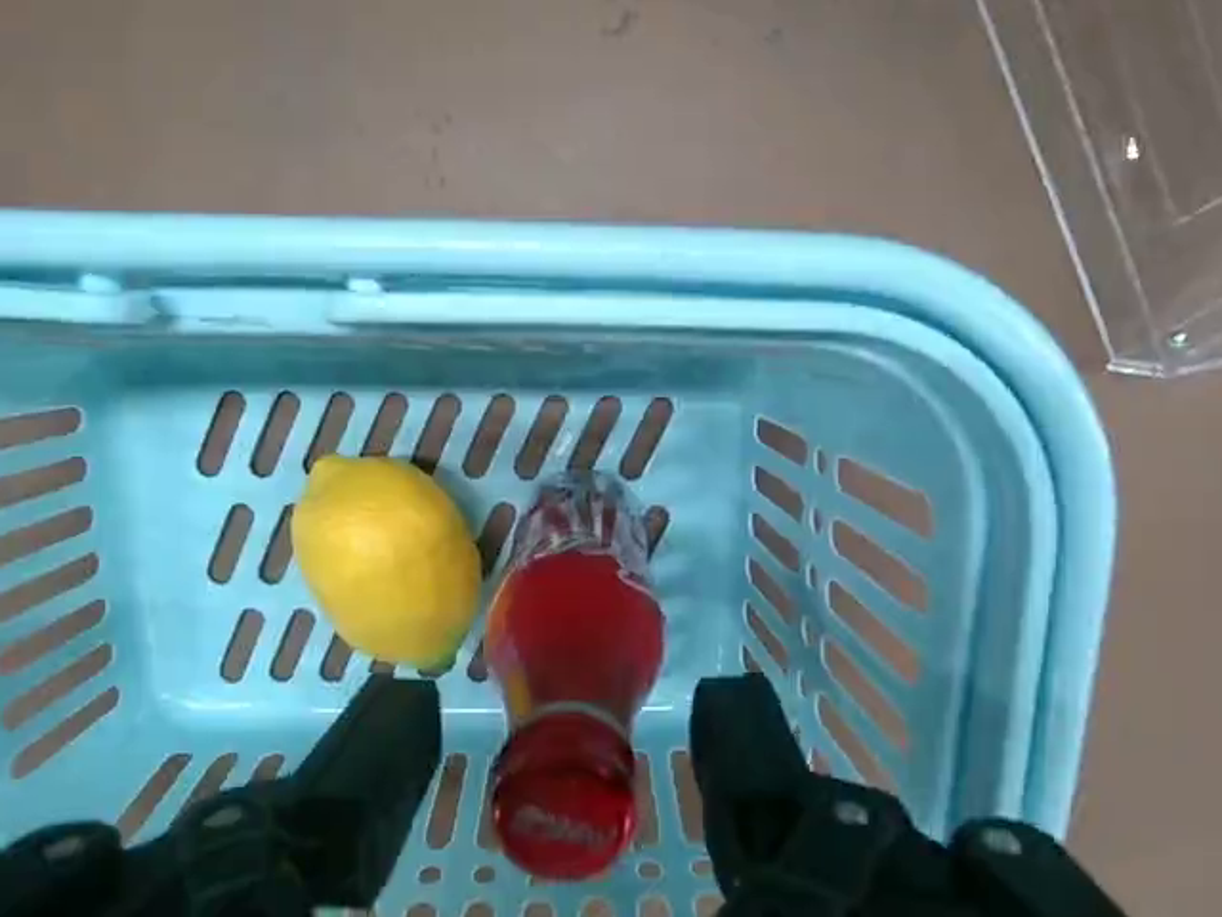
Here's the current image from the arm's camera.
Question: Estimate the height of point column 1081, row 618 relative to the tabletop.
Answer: 179 millimetres

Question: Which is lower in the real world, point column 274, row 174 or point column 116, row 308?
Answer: point column 274, row 174

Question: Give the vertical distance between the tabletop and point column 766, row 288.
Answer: 176 millimetres

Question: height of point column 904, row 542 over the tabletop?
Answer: 135 millimetres

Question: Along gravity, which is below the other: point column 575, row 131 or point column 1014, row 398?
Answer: point column 575, row 131

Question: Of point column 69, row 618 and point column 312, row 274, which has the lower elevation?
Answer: point column 69, row 618

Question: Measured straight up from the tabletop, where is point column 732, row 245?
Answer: 178 millimetres

